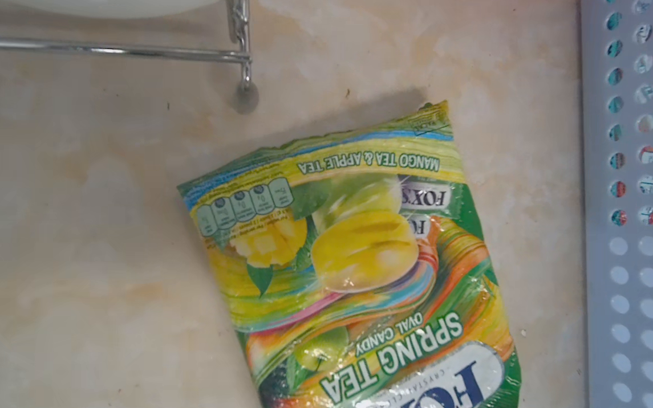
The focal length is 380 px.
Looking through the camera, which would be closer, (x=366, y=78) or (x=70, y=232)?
(x=70, y=232)

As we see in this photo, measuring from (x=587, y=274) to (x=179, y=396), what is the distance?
226 millimetres

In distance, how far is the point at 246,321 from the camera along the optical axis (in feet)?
0.516

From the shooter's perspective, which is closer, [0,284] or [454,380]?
[0,284]

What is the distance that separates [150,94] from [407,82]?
12.6cm

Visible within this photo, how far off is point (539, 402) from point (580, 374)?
31mm

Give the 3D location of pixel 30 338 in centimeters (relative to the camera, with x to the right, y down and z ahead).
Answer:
(-11.7, 5.0, 14.1)

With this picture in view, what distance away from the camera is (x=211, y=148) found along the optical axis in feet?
0.559

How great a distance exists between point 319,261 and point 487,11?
0.544 ft

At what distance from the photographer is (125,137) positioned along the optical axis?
15.9cm

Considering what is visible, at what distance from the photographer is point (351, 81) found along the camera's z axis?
0.639 feet

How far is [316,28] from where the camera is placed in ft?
0.625

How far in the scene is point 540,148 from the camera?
0.229 meters

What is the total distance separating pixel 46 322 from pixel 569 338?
0.264 m

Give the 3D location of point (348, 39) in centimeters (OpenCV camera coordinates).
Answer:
(1.0, -7.7, 19.6)

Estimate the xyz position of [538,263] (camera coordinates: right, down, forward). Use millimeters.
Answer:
(118, 32, 223)

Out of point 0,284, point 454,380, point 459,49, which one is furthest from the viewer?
point 459,49

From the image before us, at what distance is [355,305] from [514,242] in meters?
0.107

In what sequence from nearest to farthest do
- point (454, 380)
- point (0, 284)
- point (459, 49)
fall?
point (0, 284) → point (454, 380) → point (459, 49)

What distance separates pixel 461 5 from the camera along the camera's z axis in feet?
0.717

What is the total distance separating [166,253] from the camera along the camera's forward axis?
160 mm

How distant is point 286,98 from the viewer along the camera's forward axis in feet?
0.602

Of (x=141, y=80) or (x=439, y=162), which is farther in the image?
(x=439, y=162)
